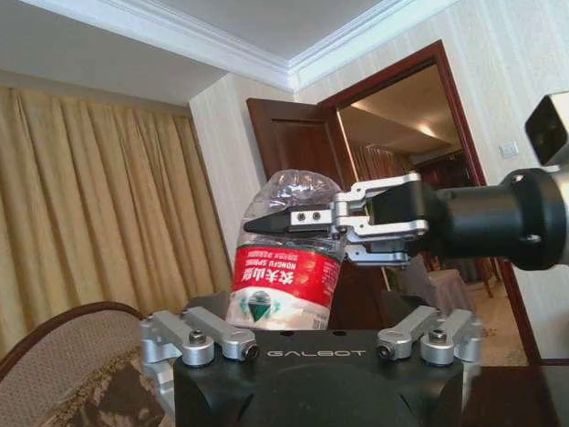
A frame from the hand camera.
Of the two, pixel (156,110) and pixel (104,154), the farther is pixel (156,110).
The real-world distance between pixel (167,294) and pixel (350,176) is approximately 152 centimetres.
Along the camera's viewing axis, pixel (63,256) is 201 centimetres out.
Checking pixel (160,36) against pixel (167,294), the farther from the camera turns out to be pixel (167,294).
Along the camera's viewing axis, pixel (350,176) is 260 centimetres out.
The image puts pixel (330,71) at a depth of 266 centimetres.
